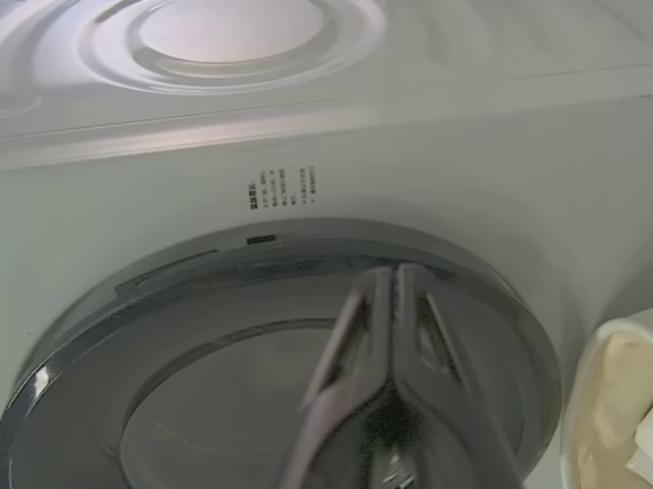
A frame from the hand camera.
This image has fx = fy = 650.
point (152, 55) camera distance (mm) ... 545
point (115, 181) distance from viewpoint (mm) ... 415
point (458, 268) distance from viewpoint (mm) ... 441
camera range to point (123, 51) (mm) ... 549
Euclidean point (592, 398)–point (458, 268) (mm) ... 180
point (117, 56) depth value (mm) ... 541
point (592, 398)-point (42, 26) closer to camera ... point (592, 398)
